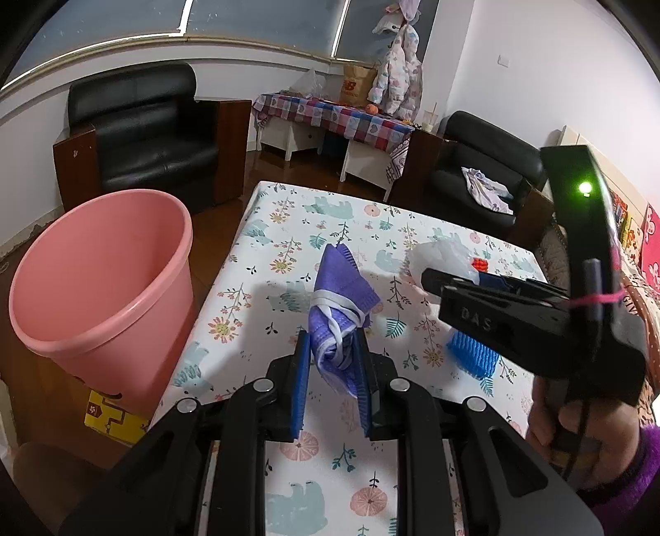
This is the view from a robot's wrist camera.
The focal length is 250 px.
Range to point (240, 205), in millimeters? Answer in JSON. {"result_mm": 1236}
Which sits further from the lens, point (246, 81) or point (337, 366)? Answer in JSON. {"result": "point (246, 81)"}
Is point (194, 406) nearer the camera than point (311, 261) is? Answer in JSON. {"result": true}
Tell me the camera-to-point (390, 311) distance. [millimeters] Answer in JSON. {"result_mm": 230}
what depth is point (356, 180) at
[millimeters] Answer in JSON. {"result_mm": 1786}
